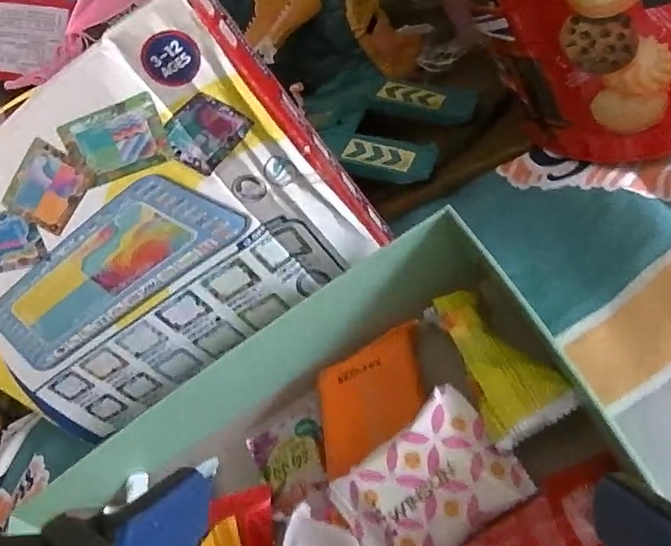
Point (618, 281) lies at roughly 291 mm from the camera.
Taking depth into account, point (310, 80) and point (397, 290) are 262 mm apart.
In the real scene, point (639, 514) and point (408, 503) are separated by 168 mm, point to point.
